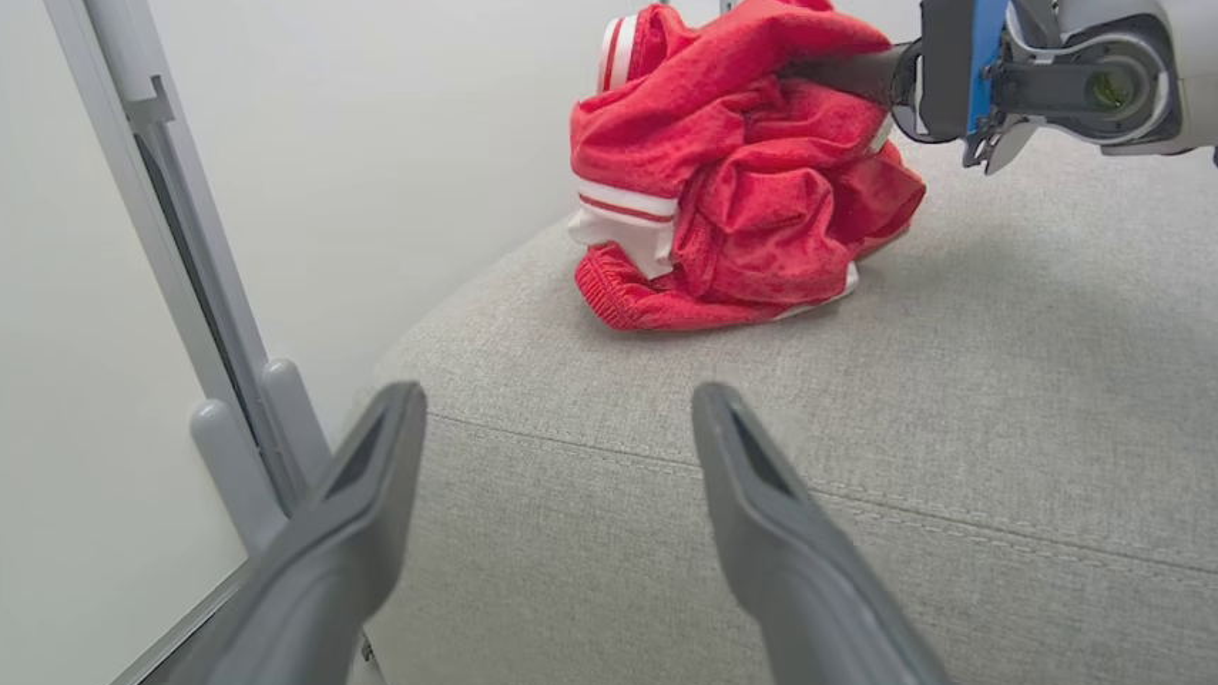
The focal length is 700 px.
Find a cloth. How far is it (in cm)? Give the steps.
Position in the image: (747, 191)
Opposite edges: (579, 186), (879, 132)
Apparent size = √((879 - 579)² + (186 - 132)²) = 305 px
Actual size ≈ 14.7 cm
Distance from the camera = focal length × actual size / apparent size = 700 × 14.7 / 305 = 33.7 cm
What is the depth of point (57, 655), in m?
0.506
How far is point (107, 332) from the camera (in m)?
0.519
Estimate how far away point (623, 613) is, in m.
0.307
